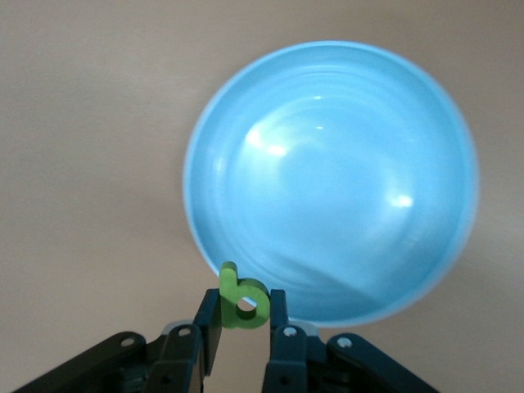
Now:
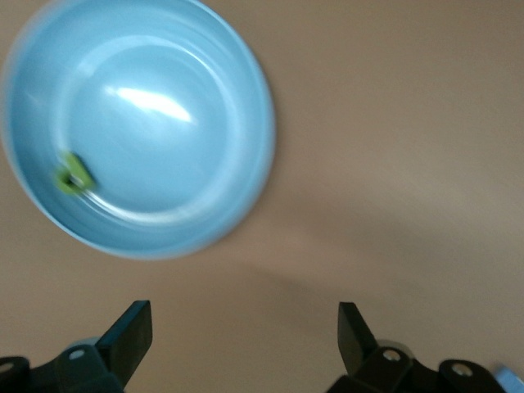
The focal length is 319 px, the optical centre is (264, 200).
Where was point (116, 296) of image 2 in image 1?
[262, 355]
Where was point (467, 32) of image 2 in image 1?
out of view
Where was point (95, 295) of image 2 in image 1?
[240, 352]
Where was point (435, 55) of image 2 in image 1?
out of view
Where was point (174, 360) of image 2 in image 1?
out of view
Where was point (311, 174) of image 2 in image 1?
[493, 242]
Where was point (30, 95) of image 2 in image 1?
[209, 147]
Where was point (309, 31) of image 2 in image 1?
[507, 88]
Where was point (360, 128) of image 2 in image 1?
out of view
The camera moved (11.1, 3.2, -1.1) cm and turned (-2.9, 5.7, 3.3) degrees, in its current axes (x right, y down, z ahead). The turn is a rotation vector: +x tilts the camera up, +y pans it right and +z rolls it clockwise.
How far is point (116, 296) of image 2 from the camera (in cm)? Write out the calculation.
In image 1: (262, 355)
Lens distortion: small
Corrected for the turn = (262, 355) rotated by (2.9, -5.7, -3.3) degrees = (239, 337)
Disparity in x = 239 - 116 = 123 px
Pixels from centre = 239 - 264 = -25 px
Depth = (focal length * move right - pixels from centre * move ahead) / disparity = (319 * 11.1 - (-25) * (-1.1)) / 123 = (3540.9 - 27.5) / 123 = 3513.4 / 123 = 28.6 cm
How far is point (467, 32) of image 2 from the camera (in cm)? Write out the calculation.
In image 1: out of view, so can't triangulate
Depth ≈ 25.0 cm
